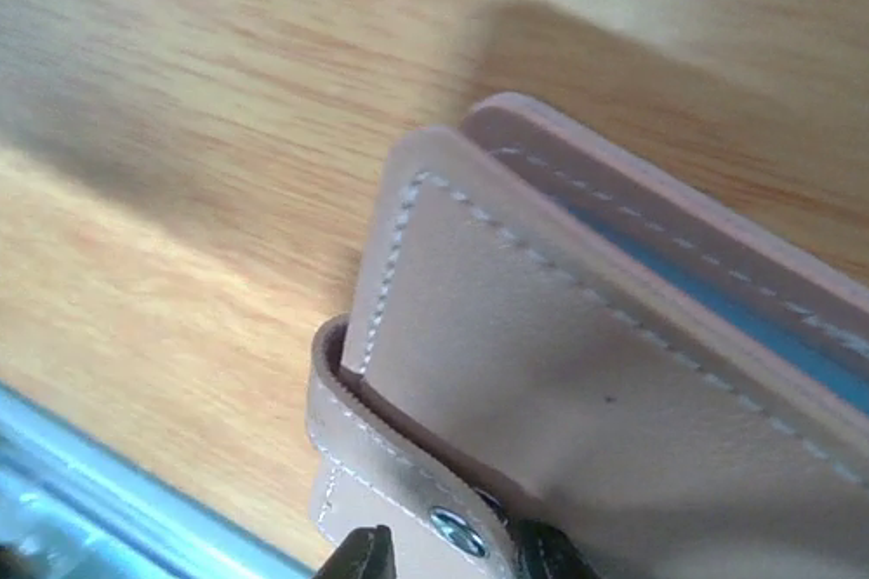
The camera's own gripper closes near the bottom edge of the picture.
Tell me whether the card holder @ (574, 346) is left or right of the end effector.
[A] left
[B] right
B
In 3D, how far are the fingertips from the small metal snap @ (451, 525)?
0.2 inches
